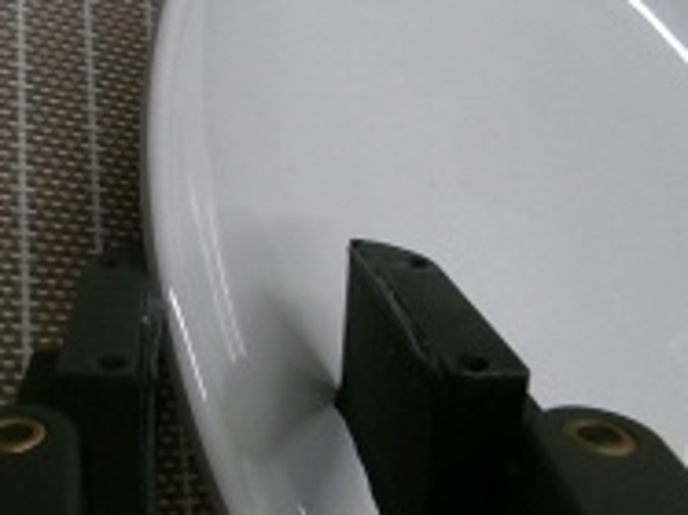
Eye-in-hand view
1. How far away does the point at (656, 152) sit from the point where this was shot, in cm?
21.2
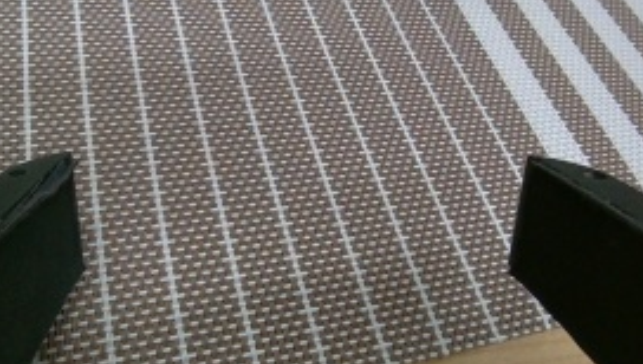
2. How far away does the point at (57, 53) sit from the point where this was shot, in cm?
11.5
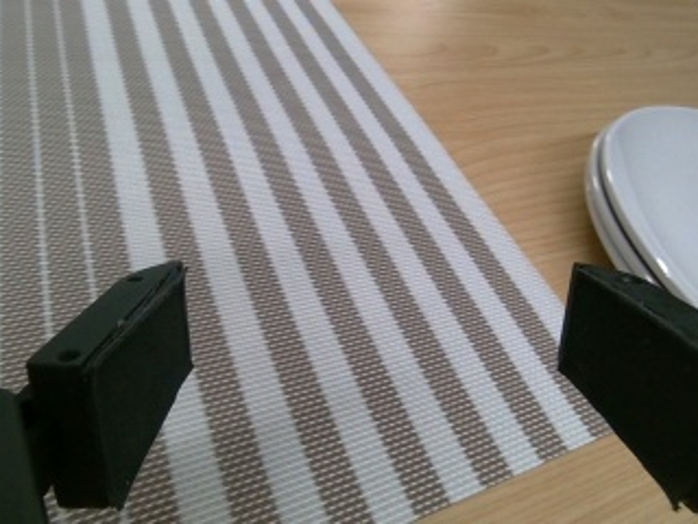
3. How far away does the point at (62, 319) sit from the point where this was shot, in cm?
13.4
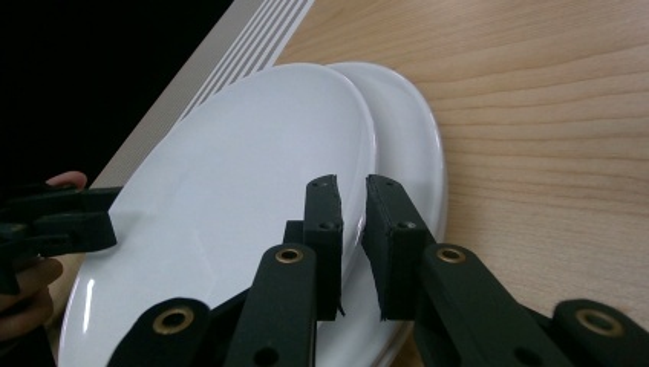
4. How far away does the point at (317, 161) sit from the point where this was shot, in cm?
16.7
